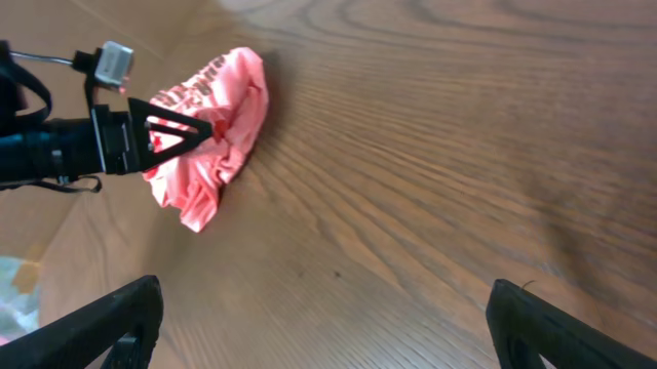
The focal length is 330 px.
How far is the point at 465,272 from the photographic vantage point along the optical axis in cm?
20.2

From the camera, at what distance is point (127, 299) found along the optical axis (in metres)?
0.080

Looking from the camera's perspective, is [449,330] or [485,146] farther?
[485,146]

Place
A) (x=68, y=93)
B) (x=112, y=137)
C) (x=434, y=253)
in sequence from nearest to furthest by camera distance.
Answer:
1. (x=434, y=253)
2. (x=112, y=137)
3. (x=68, y=93)

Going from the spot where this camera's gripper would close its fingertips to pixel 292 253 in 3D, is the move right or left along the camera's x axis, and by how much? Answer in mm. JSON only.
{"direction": "left", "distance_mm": 30}

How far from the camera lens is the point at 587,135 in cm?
19.1

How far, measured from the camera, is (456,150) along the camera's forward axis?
240 mm

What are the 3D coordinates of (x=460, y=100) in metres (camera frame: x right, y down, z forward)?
(0.104, -0.063, 0.255)

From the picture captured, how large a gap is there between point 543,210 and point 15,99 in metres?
0.417

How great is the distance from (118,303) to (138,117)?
0.271 m

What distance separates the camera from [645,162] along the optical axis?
0.170 meters

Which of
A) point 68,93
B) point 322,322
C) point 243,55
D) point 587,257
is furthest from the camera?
point 68,93

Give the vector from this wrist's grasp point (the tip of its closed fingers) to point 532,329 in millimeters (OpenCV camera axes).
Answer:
(48, -1, -19)

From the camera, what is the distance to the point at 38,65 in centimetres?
71.3

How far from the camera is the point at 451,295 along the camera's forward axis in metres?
0.202

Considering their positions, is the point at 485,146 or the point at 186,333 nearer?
the point at 485,146

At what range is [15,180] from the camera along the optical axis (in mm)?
296

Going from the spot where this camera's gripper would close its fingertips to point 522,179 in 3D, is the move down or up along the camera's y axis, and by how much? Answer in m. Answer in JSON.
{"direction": "up", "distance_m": 0.037}

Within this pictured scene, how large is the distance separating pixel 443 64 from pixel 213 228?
30.4 cm

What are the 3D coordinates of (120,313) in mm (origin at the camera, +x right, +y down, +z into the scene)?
(-48, 30, 77)

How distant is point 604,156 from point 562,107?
4.1cm

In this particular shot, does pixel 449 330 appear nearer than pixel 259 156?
Yes

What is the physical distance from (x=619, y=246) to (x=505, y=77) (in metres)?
0.133

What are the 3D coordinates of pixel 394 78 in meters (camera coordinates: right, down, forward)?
(0.064, -0.097, 0.309)

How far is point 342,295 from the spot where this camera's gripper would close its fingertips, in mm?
163

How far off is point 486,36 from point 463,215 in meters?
0.152

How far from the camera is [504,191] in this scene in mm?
208
